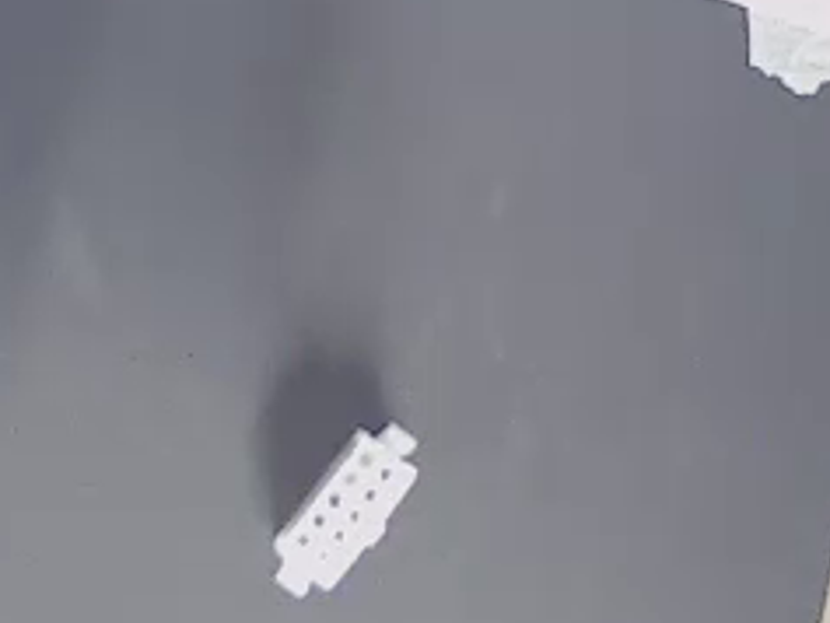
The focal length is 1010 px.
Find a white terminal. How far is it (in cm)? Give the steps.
Location: (365, 484)
Endpoints: (287, 591), (408, 432)
Size in pixels = √((408 − 287)² + (591 − 432)²) = 200 px
Real size ≈ 3.2 cm
Depth = focal length × real size ÷ size in pixels = 1010 × 3.2 ÷ 200 = 16.2 cm
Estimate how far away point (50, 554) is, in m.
0.17
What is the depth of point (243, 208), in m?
0.18
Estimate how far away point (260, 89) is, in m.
0.18
